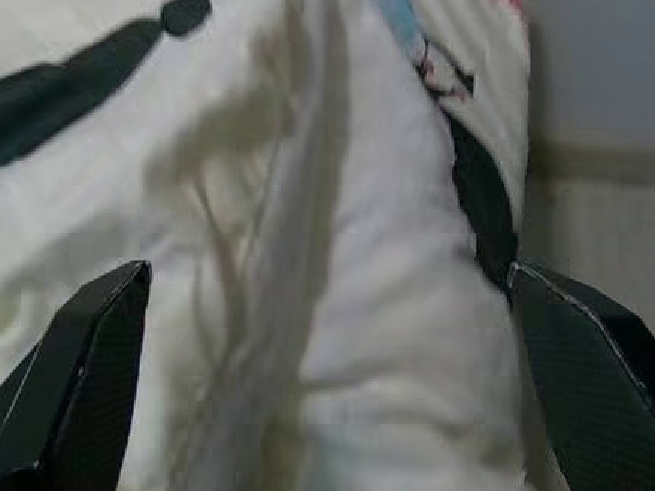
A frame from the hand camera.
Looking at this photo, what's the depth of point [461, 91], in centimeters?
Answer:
45.5 cm
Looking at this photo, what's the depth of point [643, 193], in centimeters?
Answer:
94.8 cm
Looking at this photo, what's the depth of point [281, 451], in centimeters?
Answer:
18.4 cm
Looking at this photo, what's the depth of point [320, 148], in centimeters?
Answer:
25.4 cm
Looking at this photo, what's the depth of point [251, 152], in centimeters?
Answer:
22.1 cm
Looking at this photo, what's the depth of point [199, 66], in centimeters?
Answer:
21.9 cm
